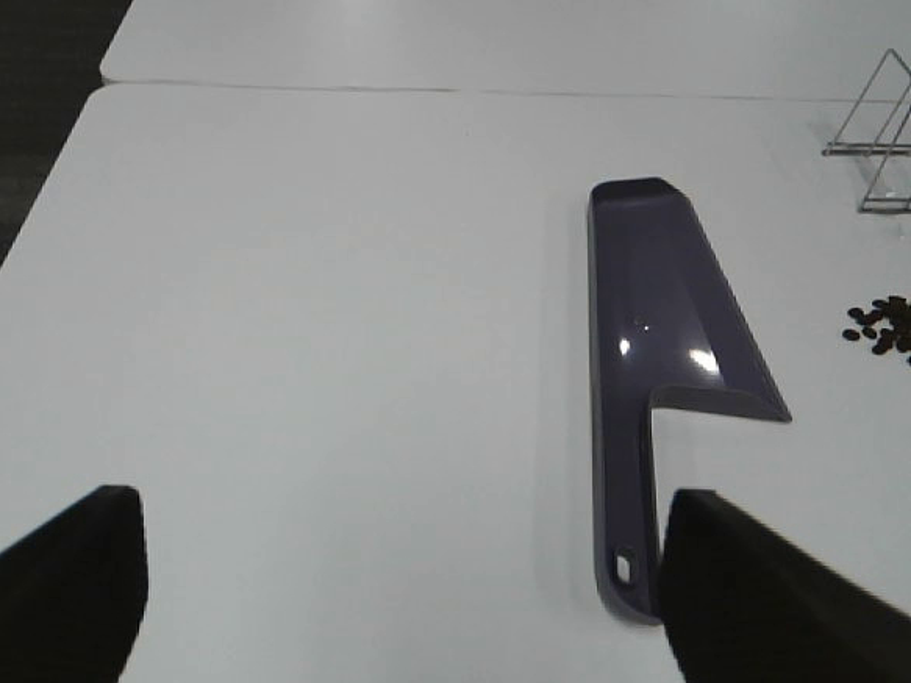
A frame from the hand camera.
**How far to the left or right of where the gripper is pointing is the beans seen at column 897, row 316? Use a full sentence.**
The TCP must translate sideways to align with the beans seen at column 897, row 316, by 29.2 cm right.

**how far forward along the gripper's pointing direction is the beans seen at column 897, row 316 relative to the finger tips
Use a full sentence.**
The approach-axis offset between the TCP and the beans seen at column 897, row 316 is 32.6 cm.

